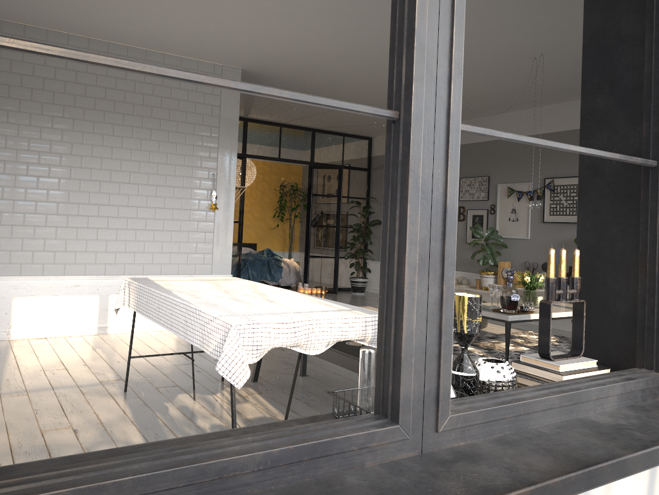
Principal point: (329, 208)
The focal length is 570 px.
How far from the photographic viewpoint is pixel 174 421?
3.38m

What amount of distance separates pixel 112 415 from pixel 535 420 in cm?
296

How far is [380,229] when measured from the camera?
10817 mm

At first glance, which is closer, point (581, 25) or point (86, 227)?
point (581, 25)

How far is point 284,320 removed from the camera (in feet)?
8.04

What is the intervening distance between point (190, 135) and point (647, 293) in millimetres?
5473

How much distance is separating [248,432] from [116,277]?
5240mm

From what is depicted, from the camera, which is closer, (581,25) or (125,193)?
(581,25)

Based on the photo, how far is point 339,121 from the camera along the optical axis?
9668 mm

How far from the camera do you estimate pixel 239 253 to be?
9602 mm

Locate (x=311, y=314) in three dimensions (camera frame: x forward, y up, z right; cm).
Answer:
(265, -49, -9)

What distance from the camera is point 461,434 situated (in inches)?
42.1

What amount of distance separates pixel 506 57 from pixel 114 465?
577 centimetres

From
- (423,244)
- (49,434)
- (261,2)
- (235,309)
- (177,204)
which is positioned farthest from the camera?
(177,204)

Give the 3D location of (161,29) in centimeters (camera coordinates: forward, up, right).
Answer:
(541, 170, -159)

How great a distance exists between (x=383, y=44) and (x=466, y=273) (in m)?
4.51

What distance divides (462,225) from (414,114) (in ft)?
27.2

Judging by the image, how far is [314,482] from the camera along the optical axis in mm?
882

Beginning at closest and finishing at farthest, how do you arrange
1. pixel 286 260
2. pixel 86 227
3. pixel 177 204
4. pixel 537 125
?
pixel 86 227
pixel 177 204
pixel 537 125
pixel 286 260

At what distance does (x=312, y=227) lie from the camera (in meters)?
10.4

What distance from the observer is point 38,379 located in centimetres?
410

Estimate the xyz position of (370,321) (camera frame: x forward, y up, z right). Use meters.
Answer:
(2.70, -0.53, 0.19)

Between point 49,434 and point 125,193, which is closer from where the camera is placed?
point 49,434
